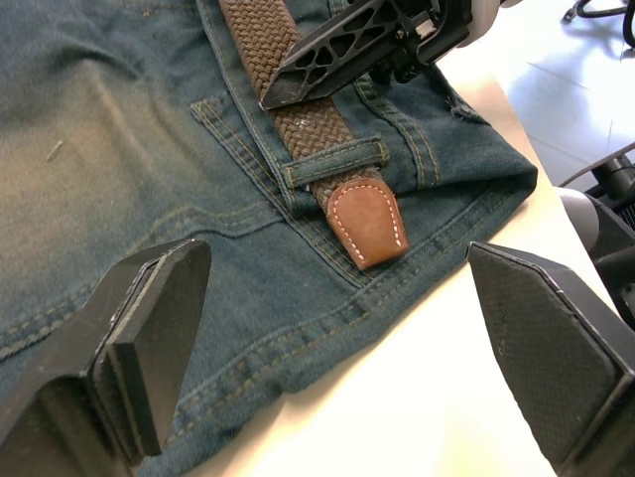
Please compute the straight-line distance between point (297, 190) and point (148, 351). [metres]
About 0.140 metres apart.
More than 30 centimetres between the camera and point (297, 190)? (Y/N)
N
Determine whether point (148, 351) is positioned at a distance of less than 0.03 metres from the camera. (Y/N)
N
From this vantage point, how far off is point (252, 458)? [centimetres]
Its depth is about 14.8 centimetres.
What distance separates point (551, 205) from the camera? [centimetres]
It's 22.3 centimetres away.
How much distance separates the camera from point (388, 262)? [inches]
7.3 inches from the camera.
